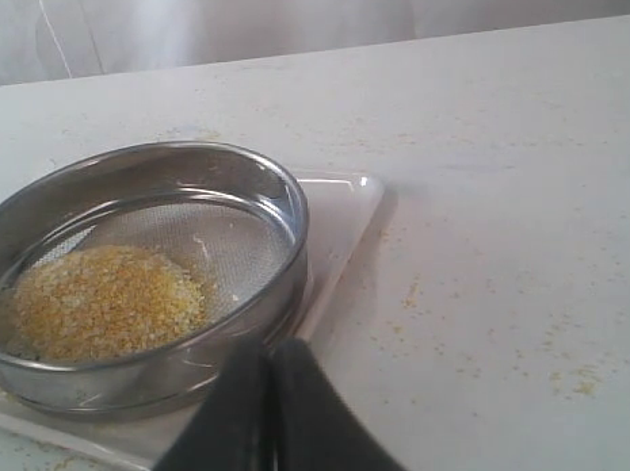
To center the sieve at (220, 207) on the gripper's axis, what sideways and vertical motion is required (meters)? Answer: Left 0.025 m / down 0.087 m
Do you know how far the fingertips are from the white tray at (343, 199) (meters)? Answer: 0.352 m
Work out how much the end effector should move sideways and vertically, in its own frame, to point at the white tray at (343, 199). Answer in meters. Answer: Right 0.061 m / down 0.080 m
